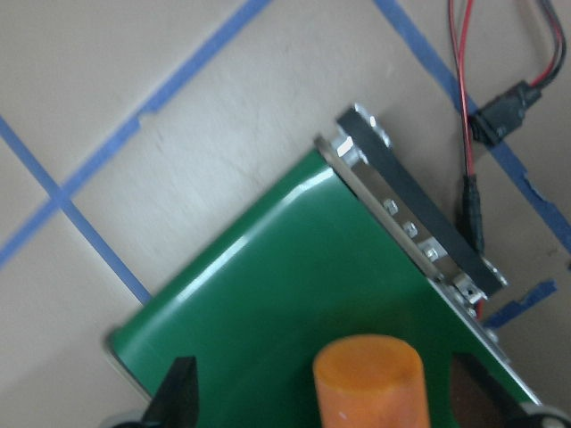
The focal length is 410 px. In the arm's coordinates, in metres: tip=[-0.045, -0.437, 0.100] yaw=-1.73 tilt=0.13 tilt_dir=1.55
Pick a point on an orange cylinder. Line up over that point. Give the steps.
Orange cylinder: pixel (369, 374)
Spot straight below the gripper: (324, 325)
Error right in the picture ~ 0.020 m
Error up in the picture ~ -0.009 m
Picture right, in the arm's axes = (cos(yaw), sin(yaw)) = (cos(-1.73), sin(-1.73)) = (-0.159, -0.987)
Picture up, in the arm's axes = (-sin(yaw), cos(yaw)) = (0.987, -0.159)
Move = error right * picture right + error up * picture up = 0.020 * (-0.159, -0.987) + (-0.009) * (0.987, -0.159) = (-0.012, -0.018) m
Goal = tip + move = (-0.045, -0.437) + (-0.012, -0.018) = (-0.057, -0.455) m
Distance to move = sqrt((-0.012)**2 + (-0.018)**2) = 0.022 m
Lined up to begin with (within 0.02 m)? 0.022 >= 0.02, so no
